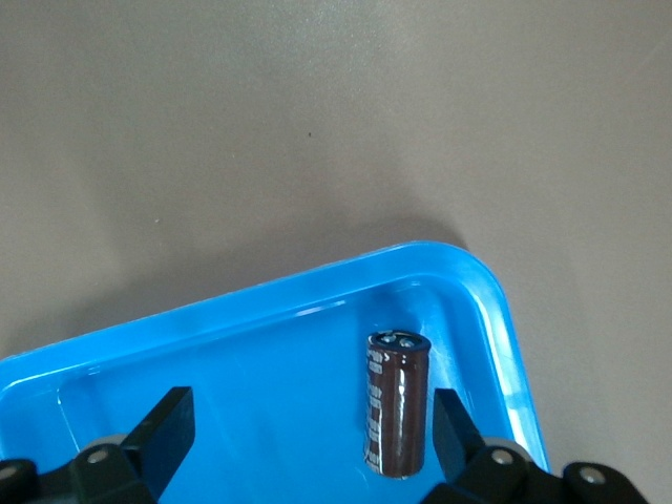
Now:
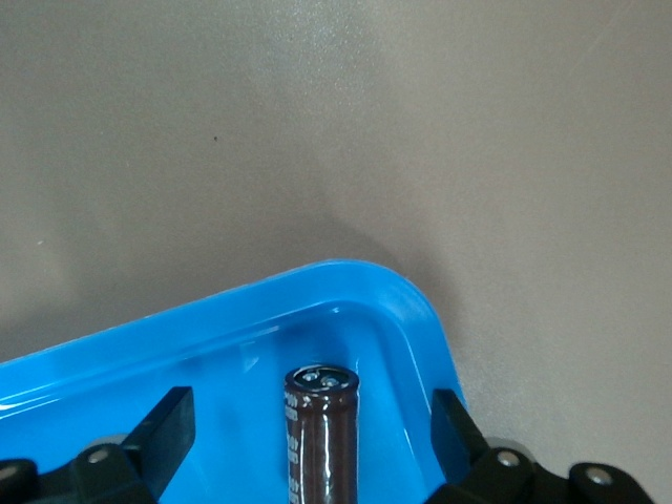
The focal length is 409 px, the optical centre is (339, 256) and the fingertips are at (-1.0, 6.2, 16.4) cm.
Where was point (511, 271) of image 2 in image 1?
[562, 254]
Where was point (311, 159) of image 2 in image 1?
[393, 153]
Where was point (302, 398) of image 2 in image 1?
[384, 355]
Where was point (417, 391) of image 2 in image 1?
[482, 354]
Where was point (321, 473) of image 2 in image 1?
[398, 415]
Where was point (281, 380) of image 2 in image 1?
[365, 340]
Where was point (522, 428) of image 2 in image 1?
[564, 390]
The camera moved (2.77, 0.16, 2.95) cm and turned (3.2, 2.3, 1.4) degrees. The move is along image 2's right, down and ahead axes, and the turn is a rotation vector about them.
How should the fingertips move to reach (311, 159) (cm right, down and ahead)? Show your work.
Same point in image 1: (393, 153)
Lens distortion: small
Without the rotation = (393, 153) rotated by (-3.2, -2.3, -1.4) degrees = (374, 176)
Shift in x = 374 - 311 = 63 px
Pixels from centre = 374 - 339 = 35 px
Depth = (focal length * move right - pixels from centre * move ahead) / shift = (409 * 2.77 - 35 * 2.95) / 63 = (1132.93 - 103.25) / 63 = 1029.68 / 63 = 16.3 cm
Right of the camera = (x - centre x) * depth / focal length = (311 - 339) * 16.3 / 409 = -1.1 cm
Down from the camera = (y - centre y) * depth / focal length = (159 - 256) * 16.3 / 409 = -3.9 cm
From the fingertips = (right, down, depth) - fingertips = (-1.1, -3.9, 16.3) - (-1.0, 6.2, 16.4) = (-0.1, -10.1, -0.1) cm
Is that point where the fingertips would close? no
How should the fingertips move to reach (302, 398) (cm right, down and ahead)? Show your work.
Same point in image 1: (384, 355)
Lens distortion: small
Without the rotation = (384, 355) rotated by (-3.2, -2.3, -1.4) degrees = (371, 378)
Shift in x = 371 - 302 = 69 px
Pixels from centre = 371 - 339 = 32 px
Depth = (focal length * move right - pixels from centre * move ahead) / shift = (409 * 2.77 - 32 * 2.95) / 69 = (1132.93 - 94.4) / 69 = 1038.53 / 69 = 15.1 cm
Right of the camera = (x - centre x) * depth / focal length = (302 - 339) * 15.1 / 409 = -1.4 cm
Down from the camera = (y - centre y) * depth / focal length = (398 - 256) * 15.1 / 409 = 5.2 cm
From the fingertips = (right, down, depth) - fingertips = (-1.4, 5.2, 15.1) - (-1.0, 6.2, 16.4) = (-0.4, -1.0, -1.3) cm
Is that point where the fingertips would close? maybe
